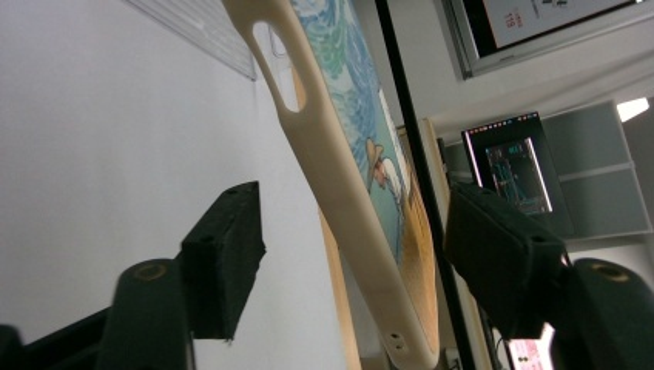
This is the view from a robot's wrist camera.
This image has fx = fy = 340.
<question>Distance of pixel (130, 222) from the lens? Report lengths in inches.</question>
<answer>about 8.0 in</answer>
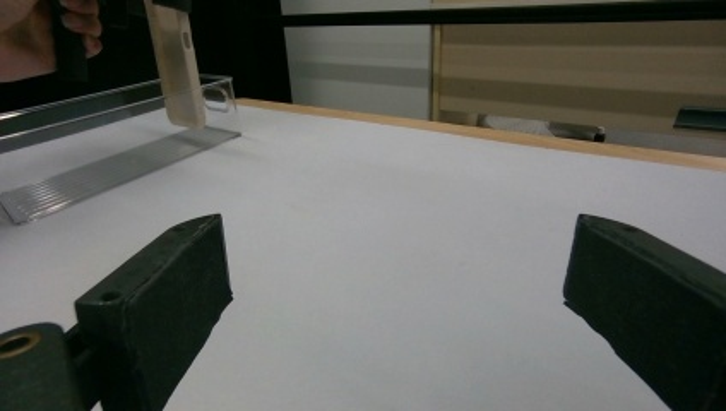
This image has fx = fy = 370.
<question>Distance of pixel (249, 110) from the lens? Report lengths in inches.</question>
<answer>about 23.8 in</answer>
